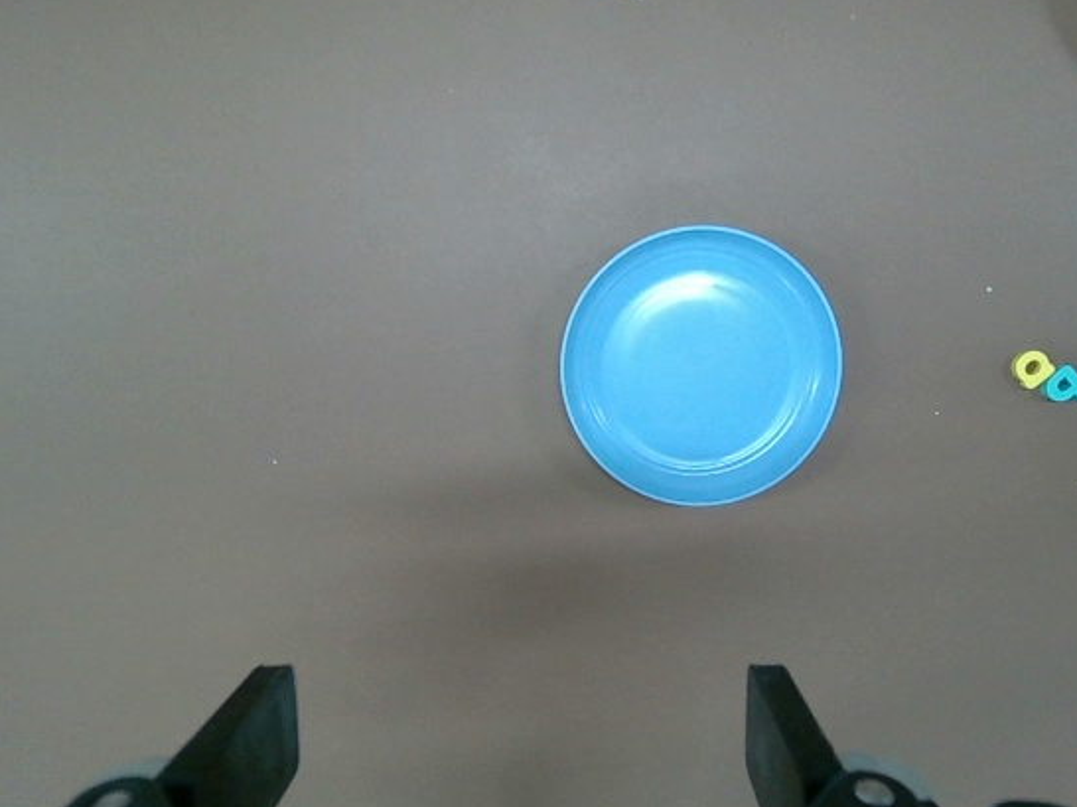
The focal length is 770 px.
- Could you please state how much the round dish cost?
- The price of the dish cannot be determined from the photo.
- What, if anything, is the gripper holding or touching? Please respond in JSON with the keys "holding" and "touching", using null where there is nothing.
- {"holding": null, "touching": null}
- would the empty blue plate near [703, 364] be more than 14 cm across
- yes
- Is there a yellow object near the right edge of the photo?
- Yes, there is a small yellow object near the right edge of the photo.
